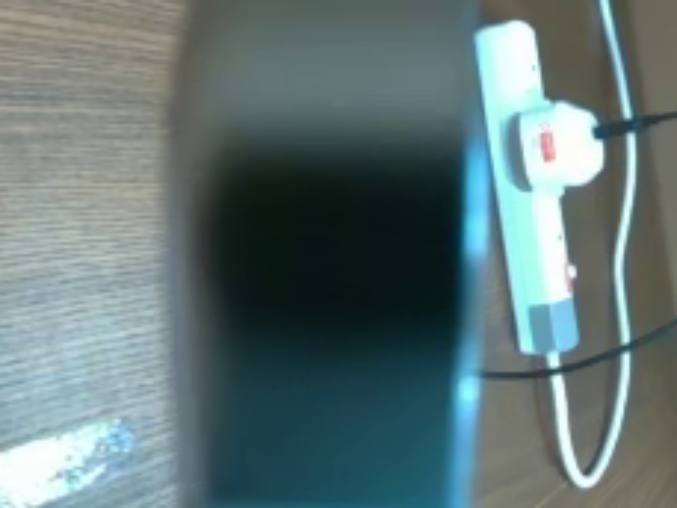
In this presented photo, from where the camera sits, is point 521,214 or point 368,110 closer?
point 368,110

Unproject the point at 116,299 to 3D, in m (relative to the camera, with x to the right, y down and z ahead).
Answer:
(-0.072, 0.015, 0.311)

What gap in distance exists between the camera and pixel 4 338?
0.272m

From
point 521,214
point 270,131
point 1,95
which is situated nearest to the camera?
point 270,131

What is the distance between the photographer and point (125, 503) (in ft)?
0.977

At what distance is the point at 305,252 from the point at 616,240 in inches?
30.30

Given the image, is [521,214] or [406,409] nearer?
[406,409]

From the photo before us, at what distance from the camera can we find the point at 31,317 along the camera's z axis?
28.1cm

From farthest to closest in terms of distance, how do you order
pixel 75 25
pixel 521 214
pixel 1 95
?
pixel 521 214
pixel 75 25
pixel 1 95

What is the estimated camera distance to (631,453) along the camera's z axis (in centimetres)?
74.4

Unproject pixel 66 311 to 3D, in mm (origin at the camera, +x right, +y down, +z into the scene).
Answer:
(-83, 18, 292)

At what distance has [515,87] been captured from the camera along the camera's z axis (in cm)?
57.9

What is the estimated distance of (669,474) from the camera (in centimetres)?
82.7

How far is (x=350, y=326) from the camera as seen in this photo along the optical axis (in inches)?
1.82

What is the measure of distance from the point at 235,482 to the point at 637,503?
757mm

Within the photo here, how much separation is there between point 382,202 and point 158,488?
0.285m

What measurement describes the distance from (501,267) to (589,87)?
263 millimetres

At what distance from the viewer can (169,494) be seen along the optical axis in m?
0.315

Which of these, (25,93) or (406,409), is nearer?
(406,409)

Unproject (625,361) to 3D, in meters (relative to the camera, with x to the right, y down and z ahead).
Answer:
(0.227, 0.086, 0.753)

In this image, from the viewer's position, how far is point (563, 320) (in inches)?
23.18

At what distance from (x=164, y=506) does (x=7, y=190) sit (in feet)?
0.372

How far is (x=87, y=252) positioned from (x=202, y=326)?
0.266 meters
